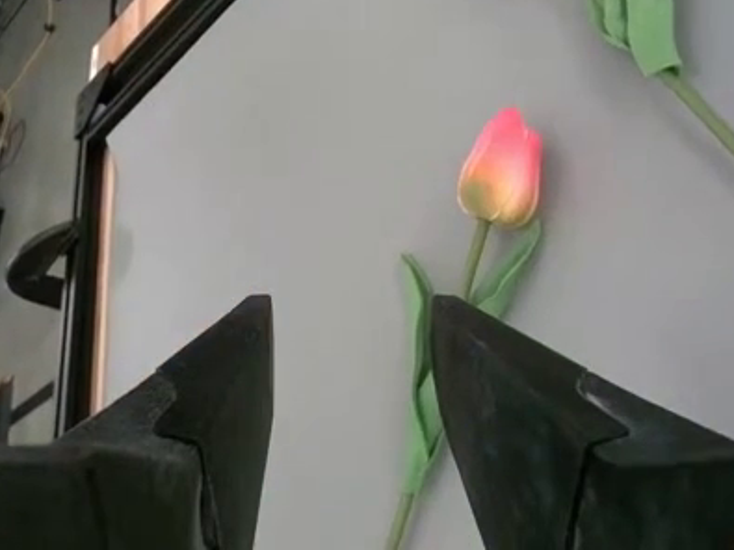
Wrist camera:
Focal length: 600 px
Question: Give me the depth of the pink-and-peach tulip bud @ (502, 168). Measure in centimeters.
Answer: approx. 23.1 cm

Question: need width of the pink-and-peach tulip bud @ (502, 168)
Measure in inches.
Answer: approx. 1.1 in

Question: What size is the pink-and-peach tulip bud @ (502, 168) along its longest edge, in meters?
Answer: approx. 0.043 m

